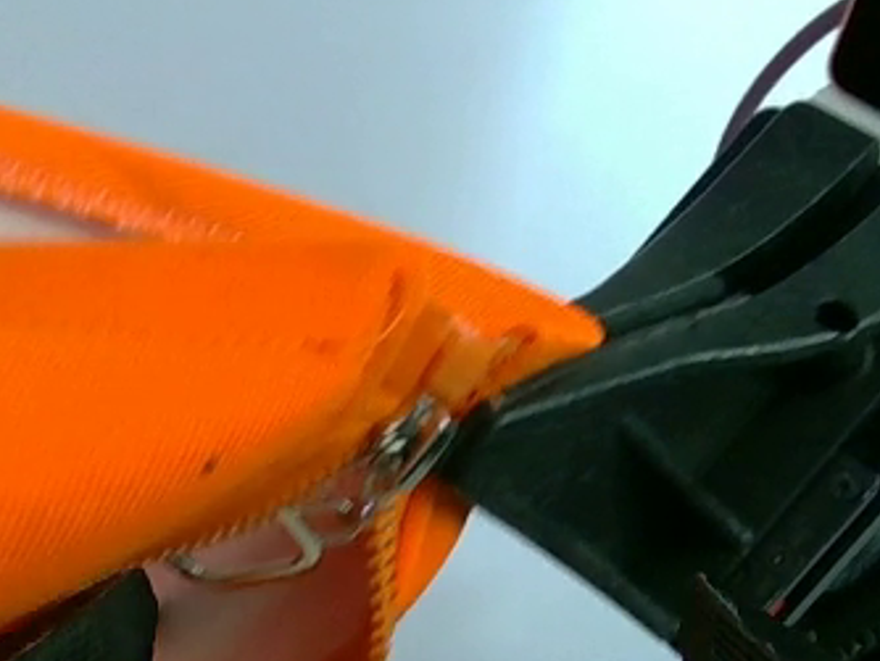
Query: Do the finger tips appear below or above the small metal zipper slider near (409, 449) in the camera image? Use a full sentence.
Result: The finger tips appear below the small metal zipper slider near (409, 449) in the camera image.
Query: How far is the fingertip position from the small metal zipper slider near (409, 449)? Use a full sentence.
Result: The separation between the fingertips and the small metal zipper slider near (409, 449) measures 2.7 cm.
